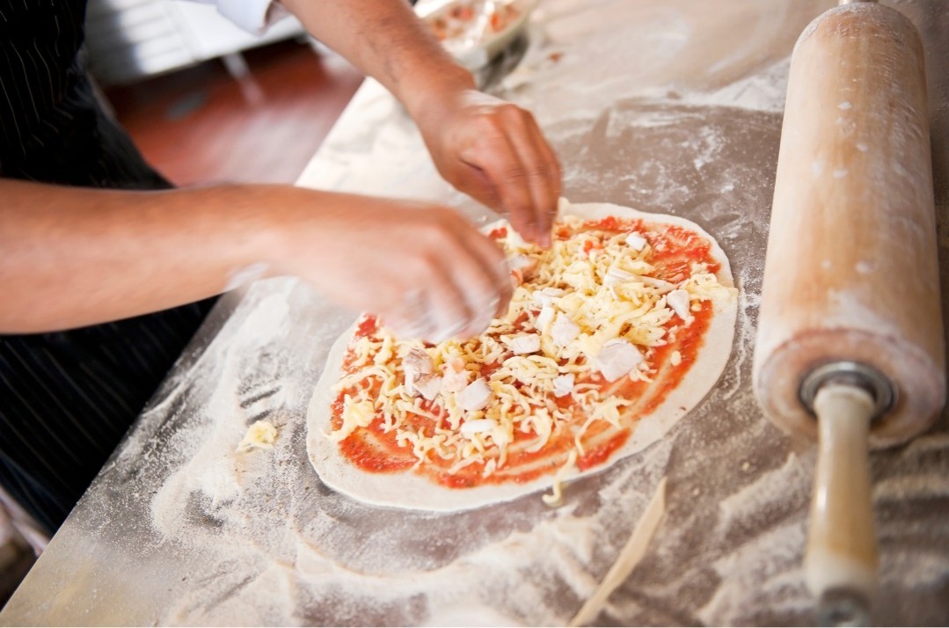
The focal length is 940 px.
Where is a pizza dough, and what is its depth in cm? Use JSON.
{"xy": [504, 492], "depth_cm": 56.6}
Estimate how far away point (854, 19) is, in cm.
60.7
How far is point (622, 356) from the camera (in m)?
0.592
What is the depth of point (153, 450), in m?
0.698
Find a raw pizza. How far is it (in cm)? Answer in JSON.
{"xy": [531, 370], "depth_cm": 61.1}
